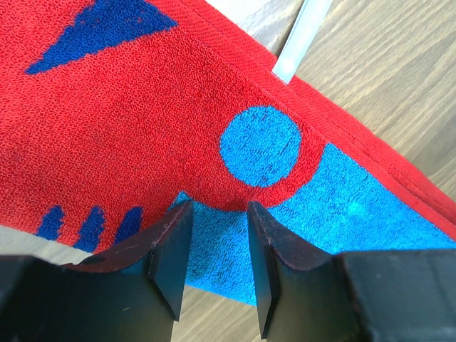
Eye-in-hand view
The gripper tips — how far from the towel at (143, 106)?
0.062 m
